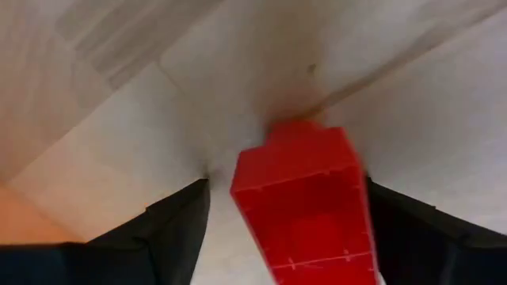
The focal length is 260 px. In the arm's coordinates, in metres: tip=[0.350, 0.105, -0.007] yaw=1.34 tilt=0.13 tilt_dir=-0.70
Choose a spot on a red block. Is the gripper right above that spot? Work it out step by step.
Red block: pixel (298, 191)
Spot straight below the gripper: (279, 187)
Error right in the picture ≈ 0.003 m
Error up in the picture ≈ 0.023 m
Picture right, in the arm's axes = (cos(yaw), sin(yaw)) = (cos(1.34), sin(1.34)) = (0.229, 0.973)
Picture up, in the arm's axes = (-sin(yaw), cos(yaw)) = (-0.973, 0.229)
Move = error right · picture right + error up · picture up = 0.003 · (0.229, 0.973) + 0.023 · (-0.973, 0.229) = (-0.022, 0.008) m
Goal = tip + move = (0.350, 0.105) + (-0.022, 0.008) = (0.328, 0.113) m
Length of the move = √((-0.022)² + 0.008²) = 0.023 m
Lined up (within 0.02 m)? 0.023 ≥ 0.02, so no
